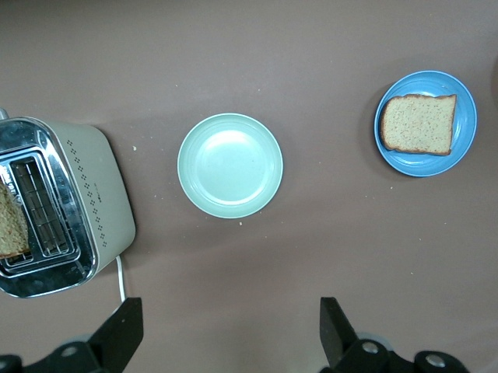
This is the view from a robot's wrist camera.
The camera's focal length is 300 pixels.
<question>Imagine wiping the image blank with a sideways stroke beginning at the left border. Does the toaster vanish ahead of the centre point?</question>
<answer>yes</answer>
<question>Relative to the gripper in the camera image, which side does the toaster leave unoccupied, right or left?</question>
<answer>right</answer>
